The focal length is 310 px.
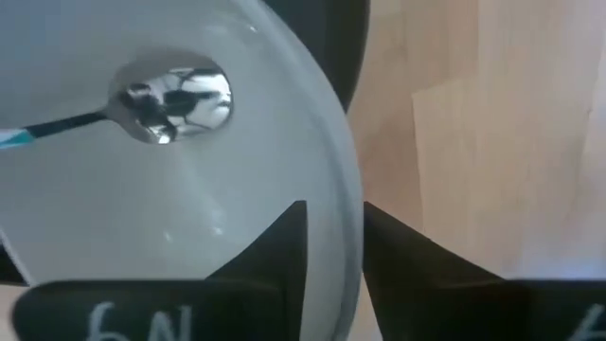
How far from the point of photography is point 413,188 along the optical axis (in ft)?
0.730

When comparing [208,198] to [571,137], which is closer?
[208,198]

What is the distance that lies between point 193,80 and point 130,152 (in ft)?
0.174

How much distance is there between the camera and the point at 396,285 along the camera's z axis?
7.5 centimetres

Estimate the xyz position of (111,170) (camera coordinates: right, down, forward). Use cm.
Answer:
(-10.2, 0.0, 16.5)

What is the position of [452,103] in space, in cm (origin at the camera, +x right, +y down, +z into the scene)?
(9.9, -4.4, 20.3)

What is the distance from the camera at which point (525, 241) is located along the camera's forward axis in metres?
0.273

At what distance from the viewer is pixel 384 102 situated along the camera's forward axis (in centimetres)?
19.2

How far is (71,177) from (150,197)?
3.8cm

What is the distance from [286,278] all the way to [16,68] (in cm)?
15.6

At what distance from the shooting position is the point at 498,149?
0.226 metres

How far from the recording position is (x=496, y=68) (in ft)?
0.656

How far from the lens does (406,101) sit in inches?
7.68

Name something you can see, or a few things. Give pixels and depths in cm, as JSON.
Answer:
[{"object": "spoon", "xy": [170, 99], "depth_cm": 16.0}]

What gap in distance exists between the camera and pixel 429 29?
180 mm

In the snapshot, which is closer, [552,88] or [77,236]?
[77,236]

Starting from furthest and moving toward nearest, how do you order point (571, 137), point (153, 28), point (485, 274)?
1. point (571, 137)
2. point (153, 28)
3. point (485, 274)

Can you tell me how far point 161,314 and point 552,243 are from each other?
355 mm
